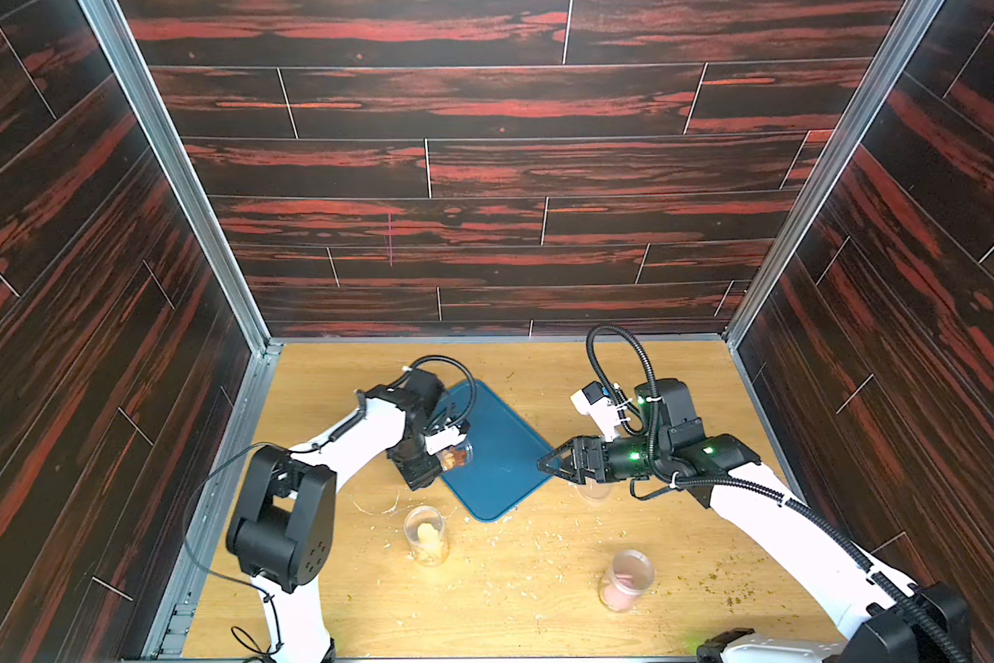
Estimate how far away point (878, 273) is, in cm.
80.7
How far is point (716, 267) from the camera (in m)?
1.090
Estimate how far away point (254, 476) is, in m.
0.511
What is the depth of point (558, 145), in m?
0.869
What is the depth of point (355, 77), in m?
0.790
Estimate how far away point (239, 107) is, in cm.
82.2
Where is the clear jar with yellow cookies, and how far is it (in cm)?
(425, 528), 86.2 cm
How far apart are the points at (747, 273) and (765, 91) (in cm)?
40.2
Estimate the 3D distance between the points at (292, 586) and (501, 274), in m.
0.776
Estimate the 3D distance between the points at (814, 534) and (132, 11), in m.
1.131
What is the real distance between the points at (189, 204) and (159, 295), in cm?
19.9
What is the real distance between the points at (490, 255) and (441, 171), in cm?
20.9
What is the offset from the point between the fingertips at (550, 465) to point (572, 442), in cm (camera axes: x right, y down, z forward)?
1.7, -4.5, -8.7
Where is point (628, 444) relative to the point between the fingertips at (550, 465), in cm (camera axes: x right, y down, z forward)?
9.5, -4.3, -8.3
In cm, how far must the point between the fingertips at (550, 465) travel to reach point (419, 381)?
24.5
